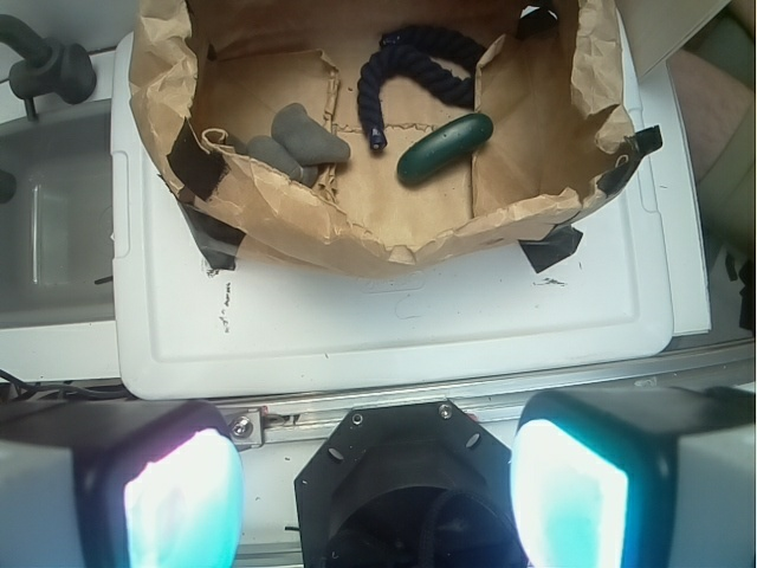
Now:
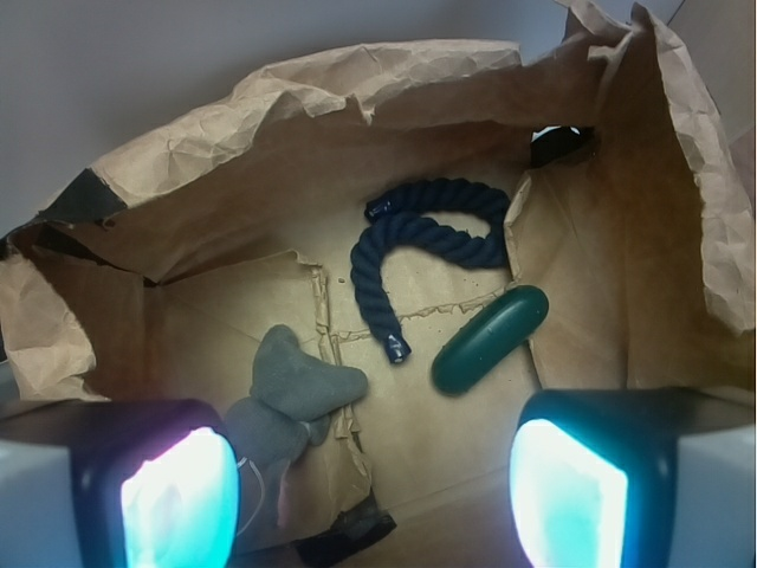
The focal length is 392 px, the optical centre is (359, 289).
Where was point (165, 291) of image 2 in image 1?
[219, 66]
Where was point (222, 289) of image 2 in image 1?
[262, 73]
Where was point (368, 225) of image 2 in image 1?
[379, 50]
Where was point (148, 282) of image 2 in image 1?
[211, 50]
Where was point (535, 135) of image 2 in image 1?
[523, 12]
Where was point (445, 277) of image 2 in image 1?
[427, 105]
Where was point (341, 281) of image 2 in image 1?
[350, 89]
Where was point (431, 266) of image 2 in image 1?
[418, 95]
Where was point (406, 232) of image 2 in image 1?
[405, 59]
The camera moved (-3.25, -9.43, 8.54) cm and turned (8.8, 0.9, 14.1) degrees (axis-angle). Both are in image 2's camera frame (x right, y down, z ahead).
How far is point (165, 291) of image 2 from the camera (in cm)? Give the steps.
Same point in image 1: (219, 66)
Lens distortion: too large to triangulate
Depth ≈ 21.9 cm
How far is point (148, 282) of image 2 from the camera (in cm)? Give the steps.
Same point in image 1: (211, 50)
Lens distortion: too large to triangulate
Depth ≈ 20.9 cm
